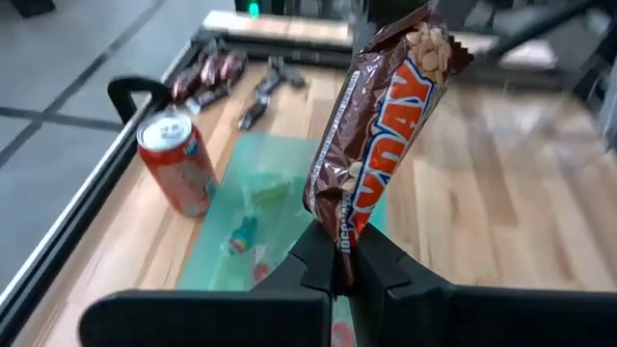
will need to grip the red soda can, how wide is it
Use mm. Leave out the unit.

63

What depth does the camera see the red soda can at in mm? Leave out the unit.

321

The red soda can — how long is it in mm? Leave out the unit.

122

